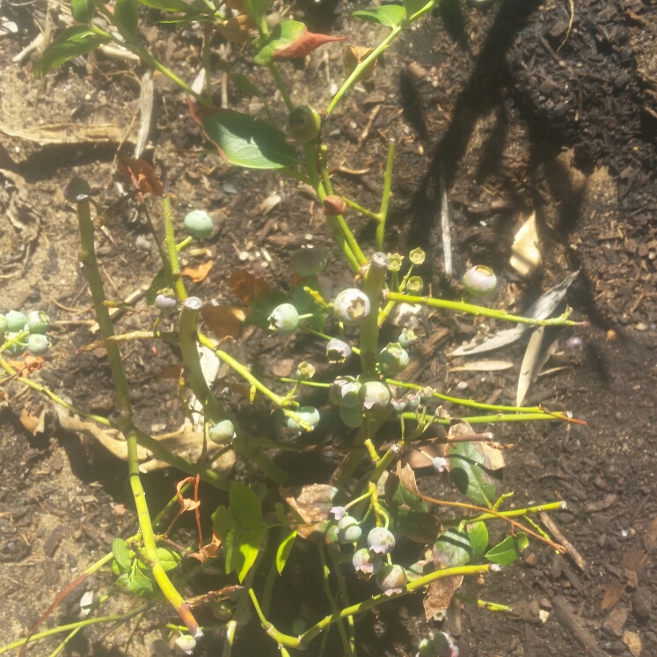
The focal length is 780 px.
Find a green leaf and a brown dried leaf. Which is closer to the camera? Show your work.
Green leaf: pixel (249, 141), depth ≈ 32.4 cm
Brown dried leaf: pixel (310, 508), depth ≈ 36.1 cm
Compare the depths: 32.4 < 36.1
Closer: green leaf
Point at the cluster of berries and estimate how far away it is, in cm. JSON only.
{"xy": [370, 552], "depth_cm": 32.7}
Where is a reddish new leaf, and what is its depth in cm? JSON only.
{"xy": [305, 45], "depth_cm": 30.5}
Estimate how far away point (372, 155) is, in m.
0.47
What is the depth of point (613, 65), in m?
0.45
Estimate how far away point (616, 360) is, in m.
0.45
